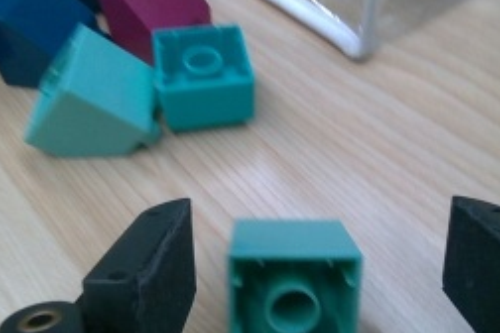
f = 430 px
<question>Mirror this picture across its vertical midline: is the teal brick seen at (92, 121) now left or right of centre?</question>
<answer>right</answer>
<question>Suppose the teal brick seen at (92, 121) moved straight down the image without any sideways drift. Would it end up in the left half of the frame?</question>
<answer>yes</answer>
